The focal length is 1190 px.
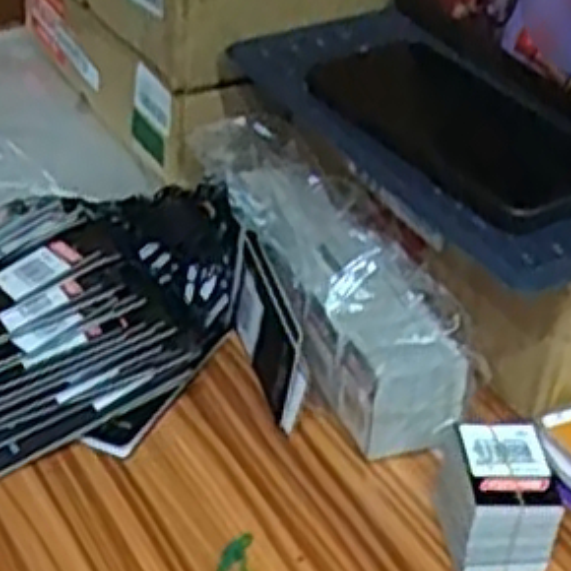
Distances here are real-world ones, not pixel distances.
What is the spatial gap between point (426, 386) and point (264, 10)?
271mm

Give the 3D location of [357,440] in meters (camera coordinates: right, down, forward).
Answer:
(0.035, 0.075, 0.576)

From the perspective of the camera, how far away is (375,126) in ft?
2.367

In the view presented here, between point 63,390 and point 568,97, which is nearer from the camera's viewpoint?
point 63,390

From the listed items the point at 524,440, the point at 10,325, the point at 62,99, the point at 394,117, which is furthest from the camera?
the point at 62,99

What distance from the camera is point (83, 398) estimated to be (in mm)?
572

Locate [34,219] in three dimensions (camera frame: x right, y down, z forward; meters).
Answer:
(-0.135, -0.035, 0.640)

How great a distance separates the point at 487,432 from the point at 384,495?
0.224 feet

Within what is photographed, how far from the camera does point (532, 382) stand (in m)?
0.592

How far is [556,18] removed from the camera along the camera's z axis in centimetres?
62.8

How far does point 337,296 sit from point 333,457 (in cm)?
8.0

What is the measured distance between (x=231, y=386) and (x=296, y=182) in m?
0.115

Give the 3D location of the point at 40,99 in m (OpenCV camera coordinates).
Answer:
(-0.176, -0.133, 0.855)

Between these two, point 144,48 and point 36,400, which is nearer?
point 36,400

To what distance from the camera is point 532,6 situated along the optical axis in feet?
2.108

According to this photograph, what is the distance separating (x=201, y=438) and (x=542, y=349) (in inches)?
6.81

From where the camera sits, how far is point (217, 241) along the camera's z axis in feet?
2.152

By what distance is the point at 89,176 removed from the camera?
2.478ft

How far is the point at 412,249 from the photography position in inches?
25.69

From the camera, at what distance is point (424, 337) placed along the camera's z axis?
21.99 inches

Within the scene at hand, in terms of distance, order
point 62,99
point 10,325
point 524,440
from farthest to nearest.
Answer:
point 62,99, point 10,325, point 524,440

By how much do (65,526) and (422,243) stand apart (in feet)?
0.815
